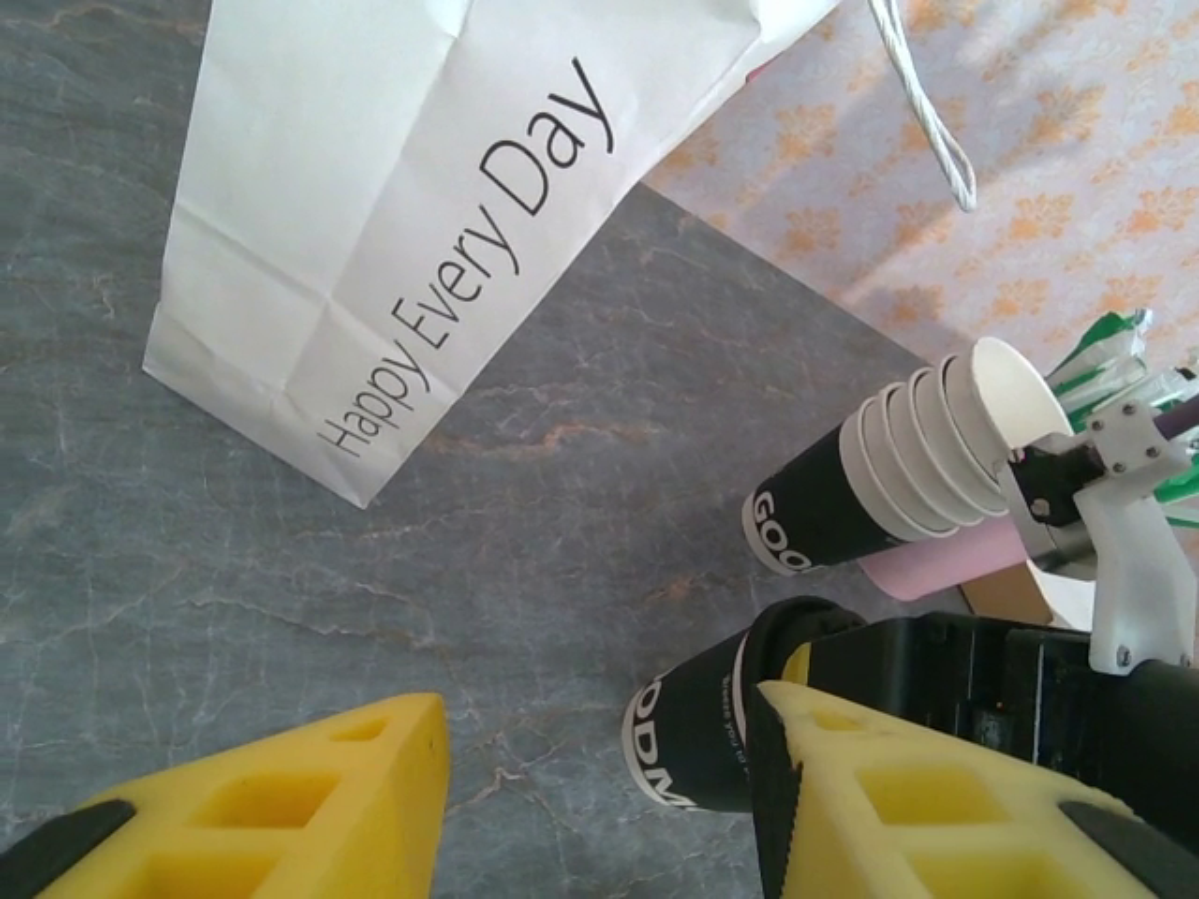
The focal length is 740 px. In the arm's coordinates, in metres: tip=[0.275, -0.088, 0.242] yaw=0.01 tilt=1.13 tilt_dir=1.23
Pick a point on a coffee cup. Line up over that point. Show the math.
Coffee cup: at (690, 742)
Going straight down, the gripper lands at: (219, 842)
Gap right in the picture ≈ 0.166 m
Gap up in the picture ≈ 0.041 m
Picture right, in the arm's axes = (cos(yaw), sin(yaw)) = (cos(0.01), sin(0.01)) = (1.000, 0.010)
Picture up, in the arm's axes = (-sin(yaw), cos(yaw)) = (-0.010, 1.000)
Move = gap right × picture right + gap up × picture up = 0.166 × (1.000, 0.010) + 0.041 × (-0.010, 1.000) = (0.166, 0.043) m
Goal = tip + move = (0.275, -0.088) + (0.166, 0.043) = (0.441, -0.045) m
Length of the move = √(0.166² + 0.043²) = 0.171 m
Lined up to begin with (within 0.02 m)? 0.171 ≥ 0.02, so no
